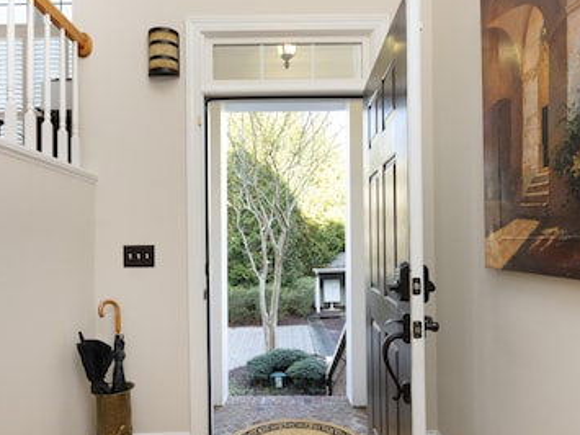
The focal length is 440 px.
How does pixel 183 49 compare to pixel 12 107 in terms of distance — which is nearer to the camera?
pixel 12 107

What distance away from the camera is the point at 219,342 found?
3513mm

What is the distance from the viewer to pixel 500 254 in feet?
5.23

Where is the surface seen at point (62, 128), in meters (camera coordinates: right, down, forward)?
(-1.12, -0.43, 2.19)

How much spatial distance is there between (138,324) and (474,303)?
1695 mm

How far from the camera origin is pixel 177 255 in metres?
2.38

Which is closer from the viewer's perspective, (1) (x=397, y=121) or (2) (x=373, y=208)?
(1) (x=397, y=121)

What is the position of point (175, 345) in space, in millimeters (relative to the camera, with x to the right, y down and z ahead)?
(-625, 705, 2343)

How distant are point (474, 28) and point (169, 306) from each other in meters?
1.97

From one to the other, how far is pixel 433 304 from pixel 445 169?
0.72 metres

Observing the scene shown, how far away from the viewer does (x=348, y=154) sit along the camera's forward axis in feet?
11.4

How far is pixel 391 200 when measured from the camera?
5.72ft

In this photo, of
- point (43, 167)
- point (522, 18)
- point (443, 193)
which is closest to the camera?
point (522, 18)

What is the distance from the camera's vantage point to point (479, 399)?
1.82 meters

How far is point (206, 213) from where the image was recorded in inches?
97.4

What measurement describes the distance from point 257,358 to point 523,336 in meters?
3.53

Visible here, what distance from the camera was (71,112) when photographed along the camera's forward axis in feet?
8.26

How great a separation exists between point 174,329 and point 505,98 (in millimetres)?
1881

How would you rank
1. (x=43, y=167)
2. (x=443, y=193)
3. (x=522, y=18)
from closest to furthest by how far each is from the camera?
(x=522, y=18)
(x=43, y=167)
(x=443, y=193)

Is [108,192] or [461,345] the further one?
[108,192]

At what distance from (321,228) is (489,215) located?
4.54m

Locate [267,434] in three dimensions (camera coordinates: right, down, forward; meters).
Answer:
(-0.15, 1.40, 2.74)

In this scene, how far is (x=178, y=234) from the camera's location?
94.1 inches
